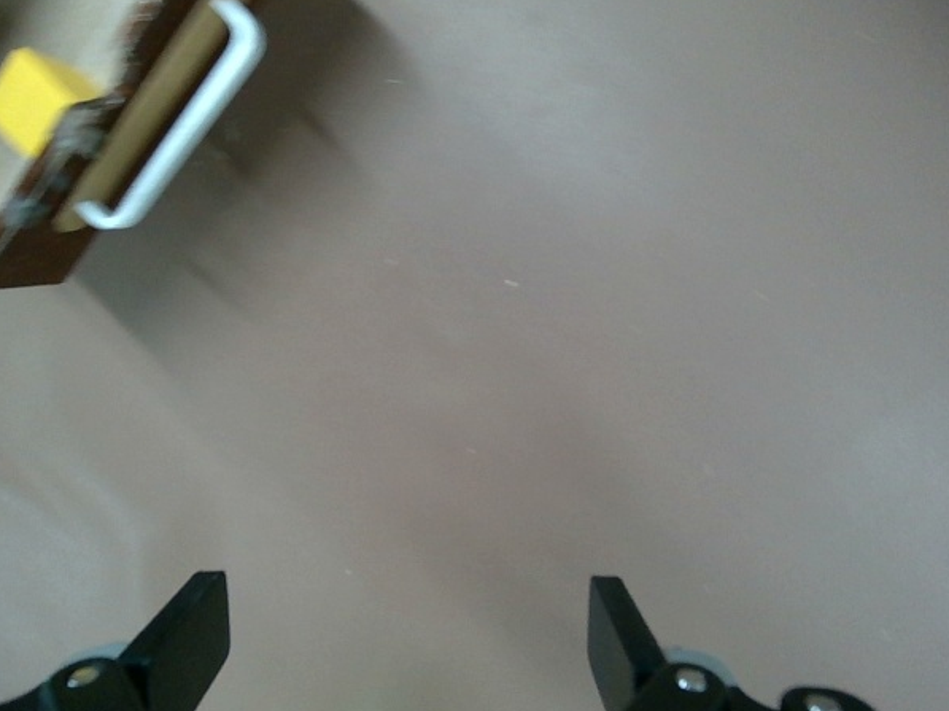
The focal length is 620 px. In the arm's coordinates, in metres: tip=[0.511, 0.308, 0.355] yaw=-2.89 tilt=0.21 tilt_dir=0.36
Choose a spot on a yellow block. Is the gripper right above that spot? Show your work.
Yellow block: at (32, 89)
Spot straight below the gripper: (526, 379)
Error right in the image ≈ -0.287 m
Error up in the image ≈ 0.200 m
Image right, in the arm's axes = (cos(yaw), sin(yaw)) = (cos(-2.89), sin(-2.89)) = (-0.969, -0.249)
Image up, in the arm's axes = (-sin(yaw), cos(yaw)) = (0.249, -0.969)
Move = error right × image right + error up × image up = -0.287 × (-0.969, -0.249) + 0.200 × (0.249, -0.969) = (0.328, -0.122) m
Target = tip + move = (0.511, 0.308) + (0.328, -0.122) = (0.839, 0.186) m
Distance to move = √(0.328² + (-0.122)²) = 0.350 m
Lined up (within 0.02 m)? 0.350 ≥ 0.02, so no
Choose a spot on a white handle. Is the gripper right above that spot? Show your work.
White handle: at (245, 50)
Spot straight below the gripper: (526, 379)
Error right in the image ≈ -0.159 m
Error up in the image ≈ 0.222 m
Image right, in the arm's axes = (cos(yaw), sin(yaw)) = (cos(-2.89), sin(-2.89)) = (-0.969, -0.249)
Image up, in the arm's axes = (-sin(yaw), cos(yaw)) = (0.249, -0.969)
Move = error right × image right + error up × image up = -0.159 × (-0.969, -0.249) + 0.222 × (0.249, -0.969) = (0.209, -0.176) m
Target = tip + move = (0.511, 0.308) + (0.209, -0.176) = (0.720, 0.132) m
Distance to move = √(0.209² + (-0.176)²) = 0.273 m
Lined up (within 0.02 m)? 0.273 ≥ 0.02, so no
